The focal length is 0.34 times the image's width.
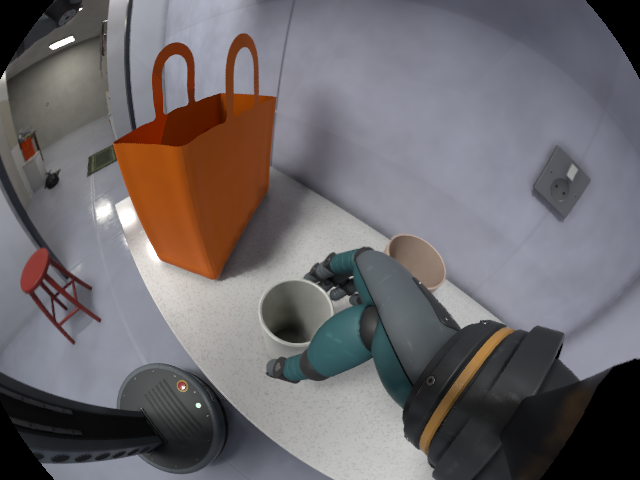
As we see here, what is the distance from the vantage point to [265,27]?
0.328 meters

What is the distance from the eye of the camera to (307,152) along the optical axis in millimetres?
474

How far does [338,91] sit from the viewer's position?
0.346 meters

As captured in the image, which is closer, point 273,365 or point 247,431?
point 273,365

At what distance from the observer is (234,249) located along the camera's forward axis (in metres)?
0.358

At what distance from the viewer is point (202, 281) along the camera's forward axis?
0.992 feet

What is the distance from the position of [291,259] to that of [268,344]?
191mm

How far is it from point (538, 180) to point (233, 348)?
19.96 inches

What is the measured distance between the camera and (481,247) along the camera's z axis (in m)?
0.324

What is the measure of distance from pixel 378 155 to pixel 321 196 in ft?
0.600

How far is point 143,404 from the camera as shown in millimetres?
420

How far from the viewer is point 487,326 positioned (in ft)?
0.179

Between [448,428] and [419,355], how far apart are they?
1.17 inches

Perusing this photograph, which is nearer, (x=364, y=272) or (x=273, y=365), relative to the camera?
(x=364, y=272)

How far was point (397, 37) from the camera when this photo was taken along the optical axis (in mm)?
224

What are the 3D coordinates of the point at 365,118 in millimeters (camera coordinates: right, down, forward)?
(84, -224, 348)

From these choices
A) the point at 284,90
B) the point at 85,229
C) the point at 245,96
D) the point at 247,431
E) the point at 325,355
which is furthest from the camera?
the point at 85,229

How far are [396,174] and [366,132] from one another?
0.318 feet

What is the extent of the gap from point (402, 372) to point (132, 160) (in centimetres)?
29.2

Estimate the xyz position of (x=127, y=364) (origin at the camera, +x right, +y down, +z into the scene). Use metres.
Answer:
(-0.944, 0.611, 0.626)

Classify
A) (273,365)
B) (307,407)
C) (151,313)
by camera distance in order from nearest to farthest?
(273,365), (307,407), (151,313)

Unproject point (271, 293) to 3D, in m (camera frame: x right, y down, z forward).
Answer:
(-0.045, 0.049, 0.191)

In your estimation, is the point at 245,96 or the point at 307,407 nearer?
the point at 307,407
